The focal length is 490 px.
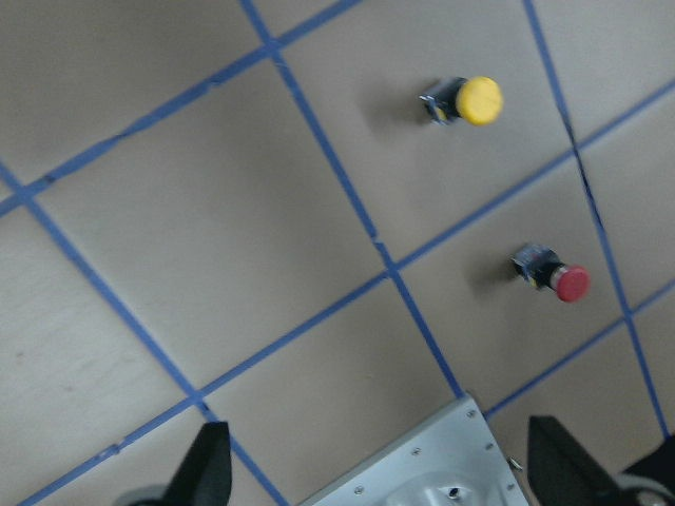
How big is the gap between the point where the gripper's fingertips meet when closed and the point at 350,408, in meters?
0.405

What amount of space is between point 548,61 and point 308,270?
1.048 ft

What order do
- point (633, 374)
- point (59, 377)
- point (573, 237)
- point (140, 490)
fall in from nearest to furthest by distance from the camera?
point (59, 377) → point (140, 490) → point (573, 237) → point (633, 374)

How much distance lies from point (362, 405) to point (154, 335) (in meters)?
0.238

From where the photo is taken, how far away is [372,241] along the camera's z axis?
49.5cm

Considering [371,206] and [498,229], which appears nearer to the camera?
[371,206]

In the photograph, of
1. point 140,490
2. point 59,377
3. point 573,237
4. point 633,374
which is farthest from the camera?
point 633,374

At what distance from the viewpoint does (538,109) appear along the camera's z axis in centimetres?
50.4

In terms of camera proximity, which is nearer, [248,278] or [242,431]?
[248,278]

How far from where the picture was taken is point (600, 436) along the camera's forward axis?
0.679 metres

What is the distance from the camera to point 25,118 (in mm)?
380

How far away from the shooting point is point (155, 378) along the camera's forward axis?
474 millimetres

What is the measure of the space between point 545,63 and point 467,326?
28.9 cm

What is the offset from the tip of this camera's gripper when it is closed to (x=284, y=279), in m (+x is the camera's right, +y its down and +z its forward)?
(-0.066, -0.031, 0.321)

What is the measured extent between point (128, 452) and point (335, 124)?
381mm

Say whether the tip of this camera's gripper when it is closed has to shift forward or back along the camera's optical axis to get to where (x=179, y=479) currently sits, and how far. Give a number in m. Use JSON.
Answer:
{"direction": "back", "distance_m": 0.046}

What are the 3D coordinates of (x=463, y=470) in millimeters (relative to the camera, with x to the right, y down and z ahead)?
(154, 271, 611)

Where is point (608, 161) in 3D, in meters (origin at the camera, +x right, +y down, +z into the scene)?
(0.300, -0.102, 0.547)

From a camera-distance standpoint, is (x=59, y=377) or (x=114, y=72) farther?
(x=59, y=377)

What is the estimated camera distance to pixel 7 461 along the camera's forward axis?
0.457 metres

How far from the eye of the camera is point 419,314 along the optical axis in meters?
0.537

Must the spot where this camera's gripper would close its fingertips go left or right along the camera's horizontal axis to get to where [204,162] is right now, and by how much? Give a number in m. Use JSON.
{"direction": "left", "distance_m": 0.130}

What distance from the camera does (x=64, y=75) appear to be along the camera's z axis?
1.244 ft

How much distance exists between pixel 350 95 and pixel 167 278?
0.776 ft

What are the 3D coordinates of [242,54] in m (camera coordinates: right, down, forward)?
(-0.082, -0.166, 0.410)

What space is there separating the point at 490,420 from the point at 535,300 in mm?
162

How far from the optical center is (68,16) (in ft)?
1.208
